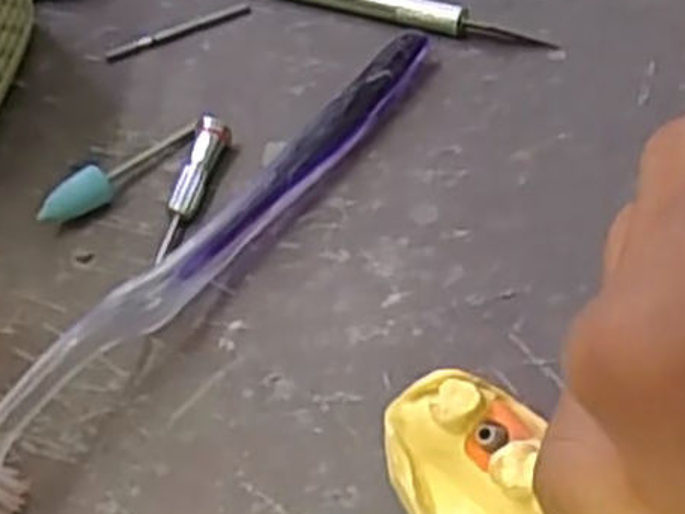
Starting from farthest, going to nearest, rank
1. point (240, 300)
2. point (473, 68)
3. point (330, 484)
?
1. point (473, 68)
2. point (240, 300)
3. point (330, 484)

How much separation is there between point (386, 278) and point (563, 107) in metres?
0.069

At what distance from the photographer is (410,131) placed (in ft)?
0.926

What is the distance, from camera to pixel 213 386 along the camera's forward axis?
0.239 metres

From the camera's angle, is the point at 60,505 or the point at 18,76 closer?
the point at 60,505

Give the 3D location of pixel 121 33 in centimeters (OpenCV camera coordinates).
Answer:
(-6.6, -6.6, 32.7)

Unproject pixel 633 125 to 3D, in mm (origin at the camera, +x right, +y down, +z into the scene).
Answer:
(72, -32, 271)

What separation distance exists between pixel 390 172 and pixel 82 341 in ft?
0.290

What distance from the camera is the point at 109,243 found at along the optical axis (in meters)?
0.272

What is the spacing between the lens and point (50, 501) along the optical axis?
0.744 feet

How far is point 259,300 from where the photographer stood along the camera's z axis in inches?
9.97

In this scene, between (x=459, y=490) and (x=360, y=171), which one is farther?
(x=360, y=171)

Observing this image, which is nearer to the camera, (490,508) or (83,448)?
(490,508)

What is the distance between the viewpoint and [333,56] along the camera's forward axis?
306 mm

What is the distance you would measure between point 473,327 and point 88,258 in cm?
9.7

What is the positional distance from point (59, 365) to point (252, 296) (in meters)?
0.049

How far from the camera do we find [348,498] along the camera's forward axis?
0.217 meters

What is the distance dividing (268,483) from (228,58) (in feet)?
0.455

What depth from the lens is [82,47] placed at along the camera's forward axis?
12.80 inches

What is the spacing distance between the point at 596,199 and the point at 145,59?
138mm

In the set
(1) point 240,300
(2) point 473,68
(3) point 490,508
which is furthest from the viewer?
(2) point 473,68

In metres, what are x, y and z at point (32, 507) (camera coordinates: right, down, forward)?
(-0.064, 0.051, 0.226)

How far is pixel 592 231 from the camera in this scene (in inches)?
9.83
